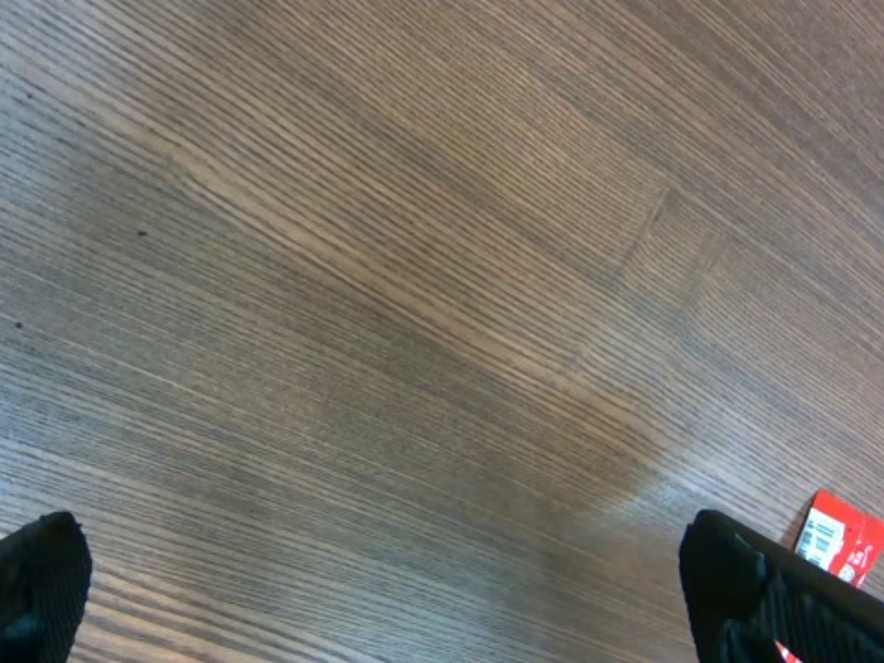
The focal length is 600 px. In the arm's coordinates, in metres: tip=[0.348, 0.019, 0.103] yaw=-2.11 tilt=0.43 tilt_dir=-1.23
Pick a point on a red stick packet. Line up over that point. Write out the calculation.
Red stick packet: at (842, 542)
Going straight down, the gripper lands at: (291, 385)
Offset right in the image ≈ 0.276 m
Offset up in the image ≈ -0.097 m
Image right, in the arm's axes = (cos(yaw), sin(yaw)) = (cos(-2.11), sin(-2.11)) = (-0.513, -0.858)
Image up, in the arm's axes = (-sin(yaw), cos(yaw)) = (0.858, -0.513)
Move = offset right × image right + offset up × image up = 0.276 × (-0.513, -0.858) + (-0.097) × (0.858, -0.513) = (-0.225, -0.187) m
Target = tip + move = (0.348, 0.019) + (-0.225, -0.187) = (0.123, -0.168) m
Distance to move = √((-0.225)² + (-0.187)²) = 0.293 m
Already lined up (within 0.02 m)? 0.293 ≥ 0.02, so no
